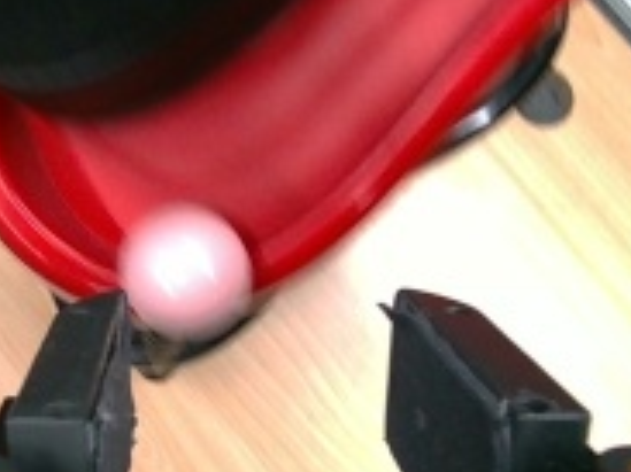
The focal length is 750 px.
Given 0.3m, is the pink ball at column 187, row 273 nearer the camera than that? Yes
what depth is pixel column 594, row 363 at It's roughly 0.566m from the lens.
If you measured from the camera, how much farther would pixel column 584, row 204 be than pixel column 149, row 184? It's 0.388m farther away.
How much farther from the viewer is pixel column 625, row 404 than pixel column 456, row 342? My estimate is 0.476m.
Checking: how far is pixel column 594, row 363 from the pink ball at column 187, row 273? Estimated: 0.465m.
